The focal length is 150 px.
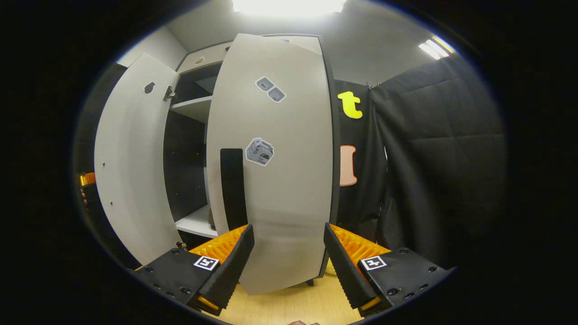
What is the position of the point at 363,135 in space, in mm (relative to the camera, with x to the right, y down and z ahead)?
(554, -262, 970)

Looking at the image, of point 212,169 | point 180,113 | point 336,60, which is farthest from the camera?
point 336,60

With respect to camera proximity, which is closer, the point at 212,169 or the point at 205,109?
the point at 212,169

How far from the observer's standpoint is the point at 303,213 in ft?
0.980

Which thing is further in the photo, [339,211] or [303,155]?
[339,211]

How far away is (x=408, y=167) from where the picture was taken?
686 millimetres

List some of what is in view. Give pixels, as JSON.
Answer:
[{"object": "brown shoe", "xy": [211, 218]}, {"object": "dark handle", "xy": [232, 189]}]

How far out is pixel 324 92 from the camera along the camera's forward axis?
0.290m

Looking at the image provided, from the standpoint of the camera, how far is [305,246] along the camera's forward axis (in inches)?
11.99

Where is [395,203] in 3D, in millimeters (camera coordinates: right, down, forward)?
(758, 307, 805)

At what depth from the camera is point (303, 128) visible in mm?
289

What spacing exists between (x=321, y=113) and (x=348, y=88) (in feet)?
3.241

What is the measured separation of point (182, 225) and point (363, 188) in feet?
3.648

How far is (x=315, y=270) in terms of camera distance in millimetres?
315

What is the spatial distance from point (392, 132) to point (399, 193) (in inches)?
19.07

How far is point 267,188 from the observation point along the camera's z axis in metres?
0.286

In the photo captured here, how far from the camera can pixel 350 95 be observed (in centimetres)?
95.5

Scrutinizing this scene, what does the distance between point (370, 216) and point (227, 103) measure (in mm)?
1170
